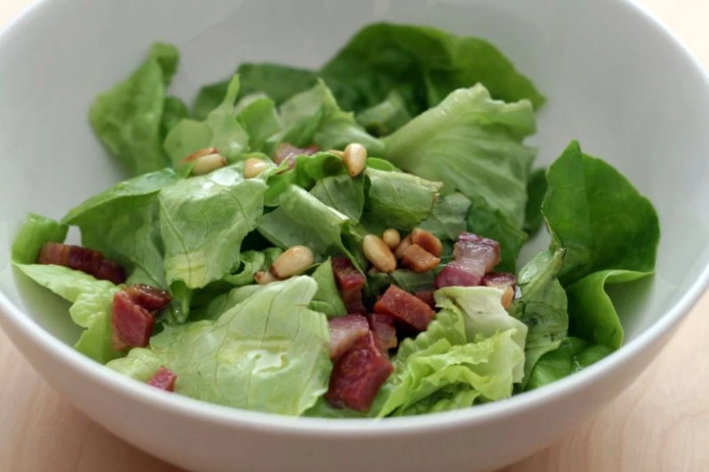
how wide would u say the toasted pine nut near (292, 262) is
(in millimeters)
Approximately 7mm.
Camera distance of the bacon bit near (81, 261)? (in millimeters)
Approximately 364mm.
How long is the toasted pine nut near (292, 262), measured along its longest visible side? (in millimeters)
Approximately 12mm.
Measure longest side of the bacon bit near (81, 261). (in millimeters)
Approximately 24mm.
How long is the salad physically? (in millimeters)
Approximately 173mm.
